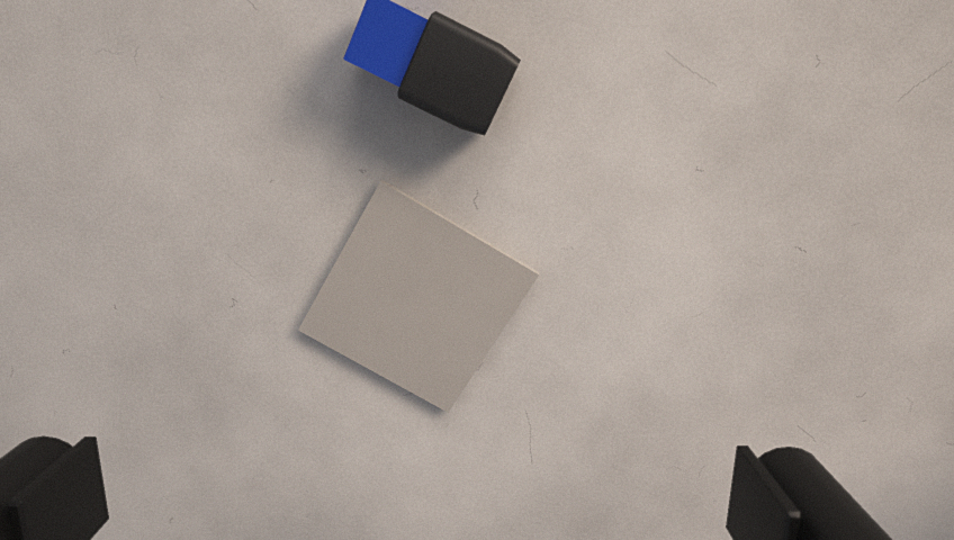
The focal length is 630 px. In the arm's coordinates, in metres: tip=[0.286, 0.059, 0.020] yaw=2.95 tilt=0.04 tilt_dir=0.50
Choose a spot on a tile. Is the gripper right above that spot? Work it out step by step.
Tile: at (416, 297)
Where the gripper would land: (451, 316)
Error right in the image ≈ -0.010 m
Error up in the image ≈ 0.006 m
Image right, in the arm's axes = (cos(yaw), sin(yaw)) = (cos(2.95), sin(2.95)) = (-0.982, 0.190)
Image up, in the arm's axes = (-sin(yaw), cos(yaw)) = (-0.190, -0.982)
Move = error right × image right + error up × image up = -0.010 × (-0.982, 0.190) + 0.006 × (-0.190, -0.982) = (0.009, -0.008) m
Target = tip + move = (0.286, 0.059) + (0.009, -0.008) = (0.295, 0.051) m
Distance to move = √(0.009² + (-0.008)²) = 0.012 m
Lined up (within 0.02 m)? 0.012 < 0.02, so yes
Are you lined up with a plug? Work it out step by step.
Plug: at (433, 63)
Where the gripper would land: (451, 316)
Error right in the image ≈ -0.004 m
Error up in the image ≈ 0.072 m
Image right, in the arm's axes = (cos(yaw), sin(yaw)) = (cos(2.95), sin(2.95)) = (-0.982, 0.190)
Image up, in the arm's axes = (-sin(yaw), cos(yaw)) = (-0.190, -0.982)
Move = error right × image right + error up × image up = -0.004 × (-0.982, 0.190) + 0.072 × (-0.190, -0.982) = (-0.010, -0.071) m
Target = tip + move = (0.286, 0.059) + (-0.010, -0.071) = (0.276, -0.012) m
Distance to move = √((-0.010)² + (-0.071)²) = 0.072 m
Lined up (within 0.02 m)? 0.072 ≥ 0.02, so no
